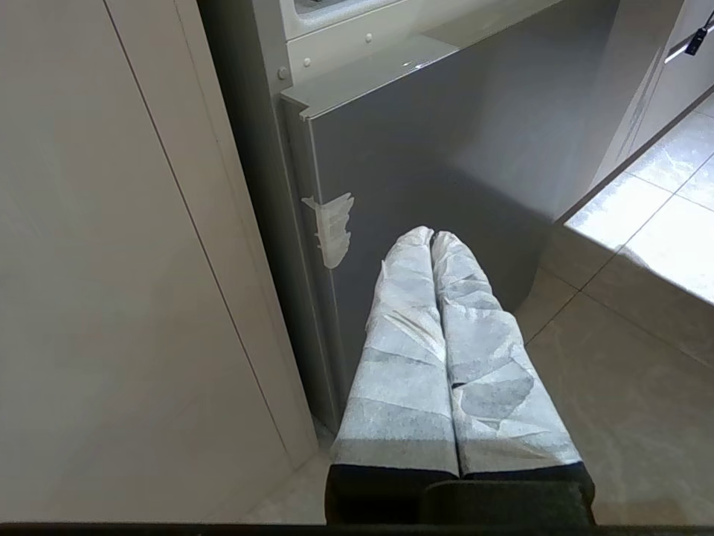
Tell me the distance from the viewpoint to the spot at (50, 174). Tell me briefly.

The spot at (50, 174) sits 14.1 inches from the camera.

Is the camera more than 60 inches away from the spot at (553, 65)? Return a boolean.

false

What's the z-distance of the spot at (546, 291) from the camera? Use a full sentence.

Relative to the camera, the spot at (546, 291) sits at a depth of 48.9 inches.

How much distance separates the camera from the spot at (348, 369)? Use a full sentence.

From the lens, the spot at (348, 369) is about 28.3 inches away.

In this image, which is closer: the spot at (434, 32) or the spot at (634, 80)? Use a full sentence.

Measured from the camera, the closer of the spot at (434, 32) and the spot at (634, 80) is the spot at (434, 32).

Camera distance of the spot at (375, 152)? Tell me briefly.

The spot at (375, 152) is at a depth of 19.1 inches.

